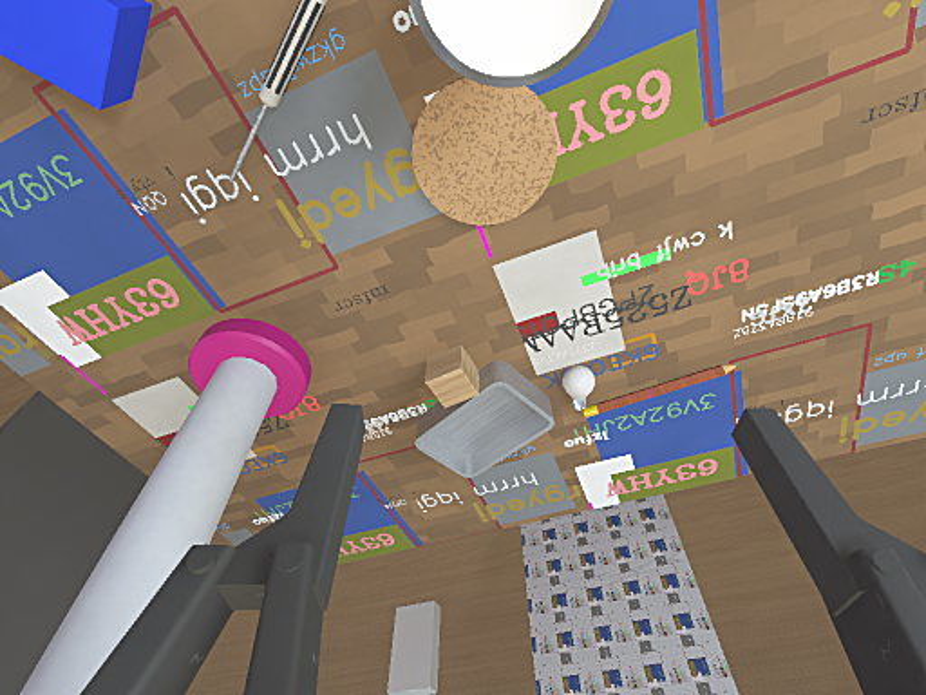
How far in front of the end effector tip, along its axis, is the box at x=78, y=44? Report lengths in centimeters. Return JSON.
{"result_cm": 18.9}

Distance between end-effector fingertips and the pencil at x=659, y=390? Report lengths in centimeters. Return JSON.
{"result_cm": 31.3}

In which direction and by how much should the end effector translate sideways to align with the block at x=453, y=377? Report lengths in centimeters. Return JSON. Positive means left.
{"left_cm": 3.0}

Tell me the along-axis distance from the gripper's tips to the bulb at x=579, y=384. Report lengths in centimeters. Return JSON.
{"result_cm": 19.3}

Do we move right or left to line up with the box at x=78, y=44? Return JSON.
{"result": "left"}

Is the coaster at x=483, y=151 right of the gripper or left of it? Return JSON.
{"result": "left"}

